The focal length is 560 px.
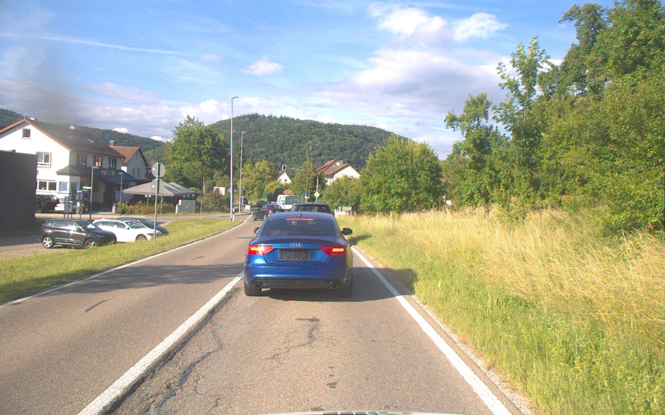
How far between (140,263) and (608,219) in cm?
1103

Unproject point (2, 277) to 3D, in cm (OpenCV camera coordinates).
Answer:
(-801, 166, 1333)

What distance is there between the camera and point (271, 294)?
8891 mm

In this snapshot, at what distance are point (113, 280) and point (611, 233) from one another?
36.2ft

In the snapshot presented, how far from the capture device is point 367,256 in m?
17.2

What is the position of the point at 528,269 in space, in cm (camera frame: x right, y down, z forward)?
(315, 104, 925)

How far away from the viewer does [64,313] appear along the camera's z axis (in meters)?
7.74

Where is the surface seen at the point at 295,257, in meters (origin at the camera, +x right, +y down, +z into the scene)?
(-0.67, 0.80, 8.76)

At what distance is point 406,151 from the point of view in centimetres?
4189

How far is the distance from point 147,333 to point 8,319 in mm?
2199

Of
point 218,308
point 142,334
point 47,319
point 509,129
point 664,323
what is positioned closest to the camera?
point 664,323

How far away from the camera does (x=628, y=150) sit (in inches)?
480

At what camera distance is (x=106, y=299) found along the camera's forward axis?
8.94 m

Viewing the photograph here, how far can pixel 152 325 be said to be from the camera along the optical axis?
698 cm

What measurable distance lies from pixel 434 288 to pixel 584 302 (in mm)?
2770

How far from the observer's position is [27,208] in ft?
142

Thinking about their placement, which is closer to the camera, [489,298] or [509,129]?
[489,298]

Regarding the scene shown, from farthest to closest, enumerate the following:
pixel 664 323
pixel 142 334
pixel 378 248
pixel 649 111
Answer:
pixel 378 248, pixel 649 111, pixel 142 334, pixel 664 323

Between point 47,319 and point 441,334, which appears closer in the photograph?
point 441,334

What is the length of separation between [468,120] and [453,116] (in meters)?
1.01

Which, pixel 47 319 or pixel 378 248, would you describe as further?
pixel 378 248

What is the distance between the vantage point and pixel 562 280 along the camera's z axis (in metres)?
8.44

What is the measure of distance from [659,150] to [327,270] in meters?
7.49
